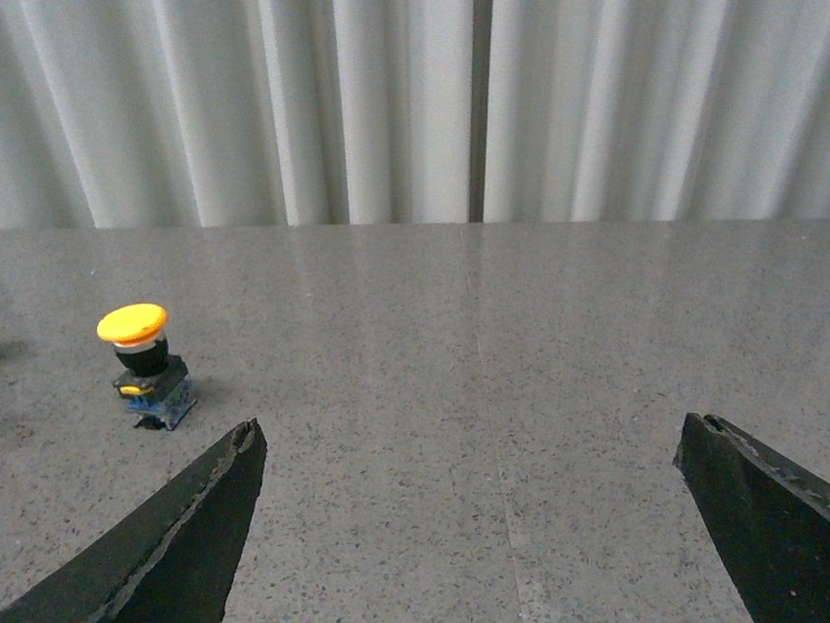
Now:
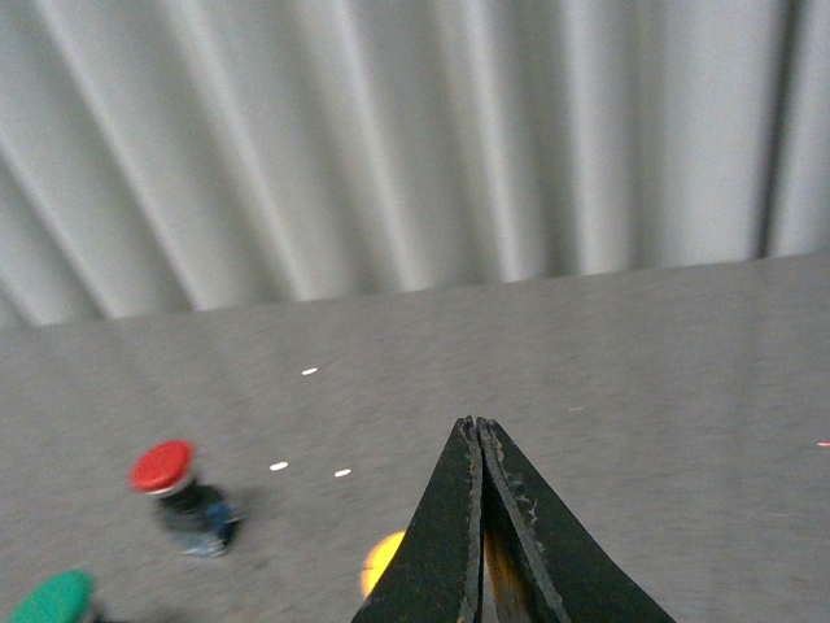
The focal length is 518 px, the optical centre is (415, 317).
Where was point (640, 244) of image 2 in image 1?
[392, 205]
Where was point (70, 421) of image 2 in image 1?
out of view
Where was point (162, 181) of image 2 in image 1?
out of view
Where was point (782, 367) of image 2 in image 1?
[452, 270]
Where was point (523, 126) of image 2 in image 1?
[304, 98]
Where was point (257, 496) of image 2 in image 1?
[22, 343]
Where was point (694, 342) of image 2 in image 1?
[404, 257]
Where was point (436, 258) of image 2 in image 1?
[229, 202]
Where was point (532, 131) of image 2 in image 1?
[312, 104]
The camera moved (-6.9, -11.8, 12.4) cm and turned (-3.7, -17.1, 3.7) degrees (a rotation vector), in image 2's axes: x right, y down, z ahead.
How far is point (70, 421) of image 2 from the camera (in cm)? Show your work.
Match in image 1: out of view, so can't triangulate
Estimated depth ≈ 50.1 cm
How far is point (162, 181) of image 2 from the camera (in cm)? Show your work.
Match in image 1: out of view, so can't triangulate
Estimated depth ≈ 55.1 cm
